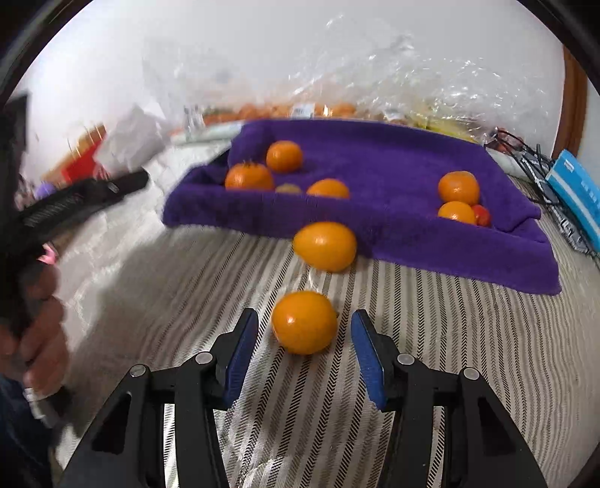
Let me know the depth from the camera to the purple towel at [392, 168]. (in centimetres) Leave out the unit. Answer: 23.9
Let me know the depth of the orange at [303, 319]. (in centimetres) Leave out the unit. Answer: 10.8
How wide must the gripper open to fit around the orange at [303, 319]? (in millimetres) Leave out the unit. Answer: 32
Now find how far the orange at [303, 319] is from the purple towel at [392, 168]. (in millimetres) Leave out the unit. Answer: 211
